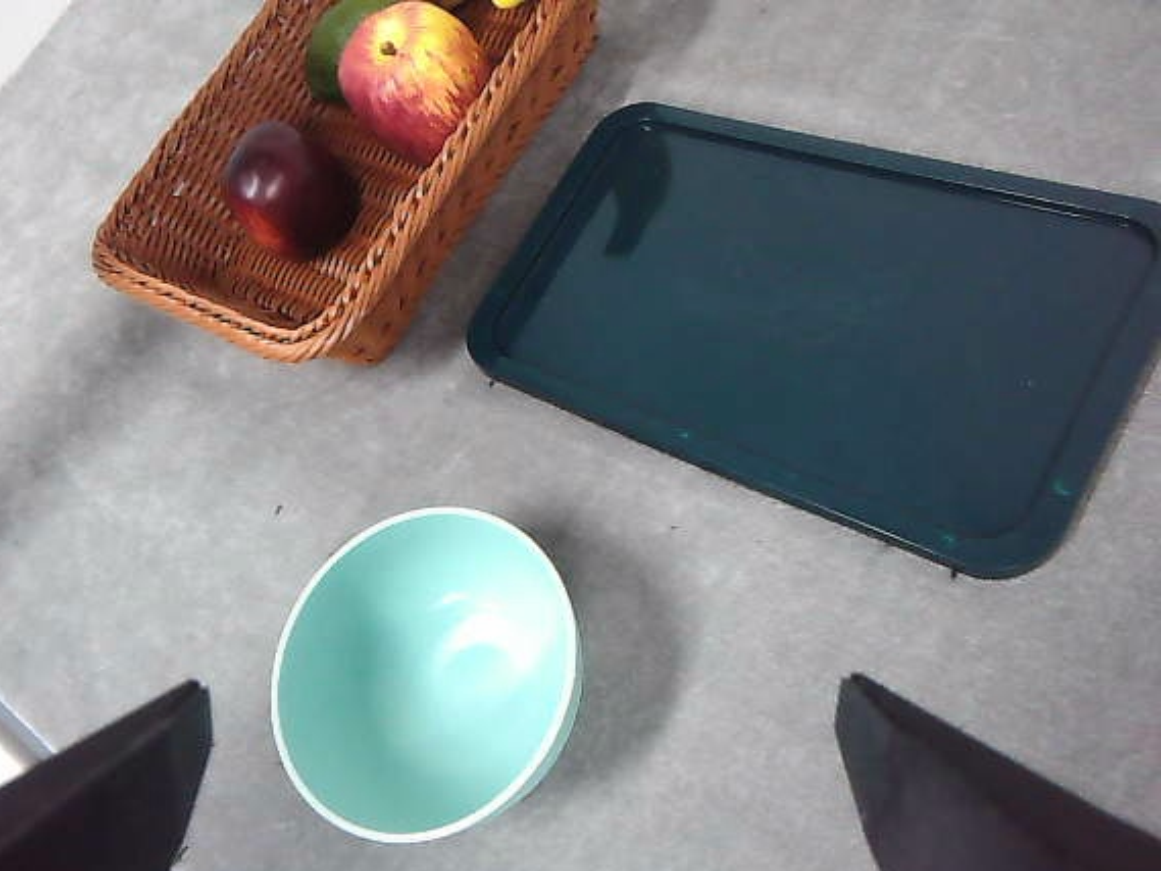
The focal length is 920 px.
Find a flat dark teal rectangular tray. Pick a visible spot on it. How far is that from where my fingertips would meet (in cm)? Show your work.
Where the fingertips would meet: pixel (531, 707), depth: about 12.3 cm
Flat dark teal rectangular tray: pixel (835, 329), depth: about 37.9 cm
Ahead = object depth - fingertip depth = 37.9 - 12.3 = 25.6 cm
Right of the fingertips: about 12.7 cm
Down from the fingertips: about -9.4 cm
Distance = sqrt(ahead^2 + right^2 + down^2) = sqrt(25.6^2 + 12.7^2 + (-9.4)^2) = 30.1 cm
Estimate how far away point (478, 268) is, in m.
0.471
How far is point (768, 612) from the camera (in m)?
0.345
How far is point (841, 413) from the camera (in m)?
0.363
